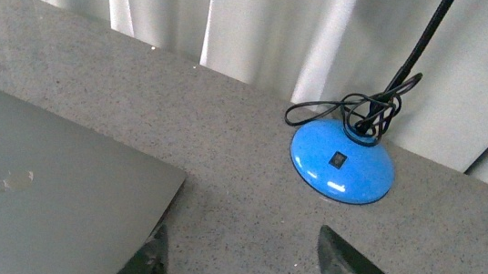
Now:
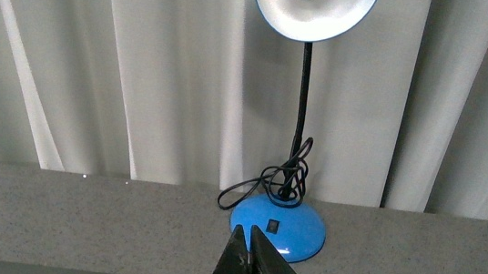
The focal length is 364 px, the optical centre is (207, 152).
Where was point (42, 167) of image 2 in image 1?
[112, 27]
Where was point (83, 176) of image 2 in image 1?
[151, 47]
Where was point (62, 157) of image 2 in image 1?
[134, 22]
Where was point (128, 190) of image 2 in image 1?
[194, 76]
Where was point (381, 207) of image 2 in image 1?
[466, 173]
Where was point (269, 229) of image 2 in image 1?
[332, 162]
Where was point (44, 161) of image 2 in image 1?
[115, 21]
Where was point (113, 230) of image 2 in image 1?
[169, 114]
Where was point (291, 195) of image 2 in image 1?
[369, 131]
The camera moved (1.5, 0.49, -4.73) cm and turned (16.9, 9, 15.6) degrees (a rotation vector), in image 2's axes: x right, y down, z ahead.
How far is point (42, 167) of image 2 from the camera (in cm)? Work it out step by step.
Same point in image 1: (112, 27)
Lens distortion: small
Corrected for the turn = (112, 27) rotated by (-16.9, -9, -15.6) degrees = (37, 172)
Disparity in x = 37 - 42 = -5 px, too small to triangulate
Estimated depth ≈ 66.5 cm
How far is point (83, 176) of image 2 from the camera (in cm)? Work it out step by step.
Same point in image 1: (151, 47)
Lens distortion: small
Corrected for the turn = (151, 47) rotated by (-16.9, -9, -15.6) degrees = (82, 181)
Disparity in y = 181 - 176 = 5 px, too small to triangulate
Estimated depth ≈ 64.3 cm
